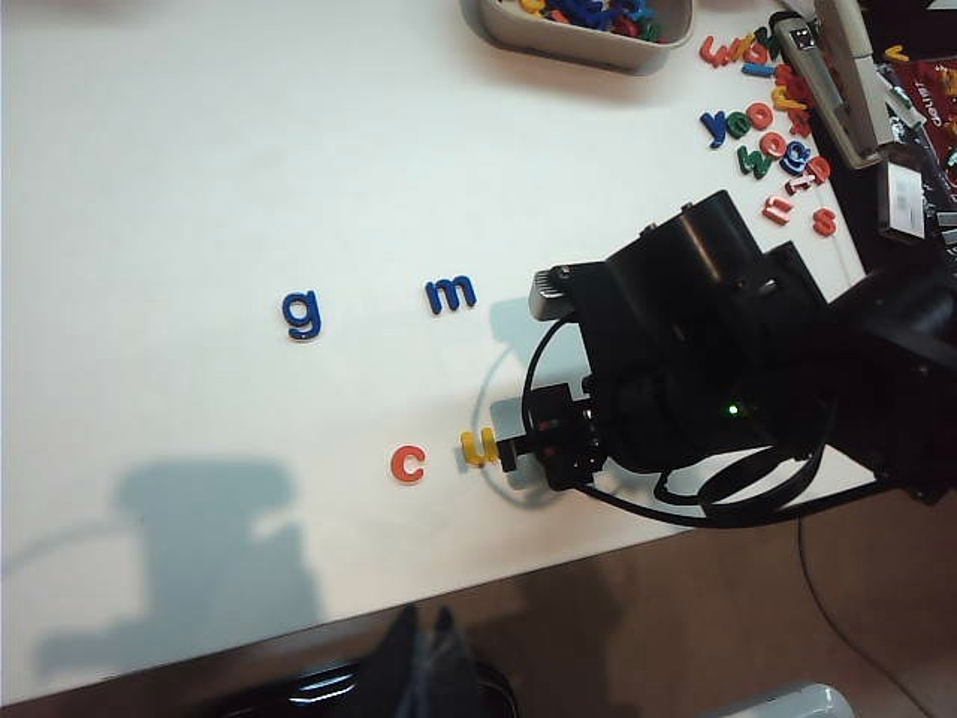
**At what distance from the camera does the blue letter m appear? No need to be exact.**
49 centimeters

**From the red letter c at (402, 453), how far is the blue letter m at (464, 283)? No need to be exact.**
13 centimeters

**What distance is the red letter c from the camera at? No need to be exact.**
45 centimeters

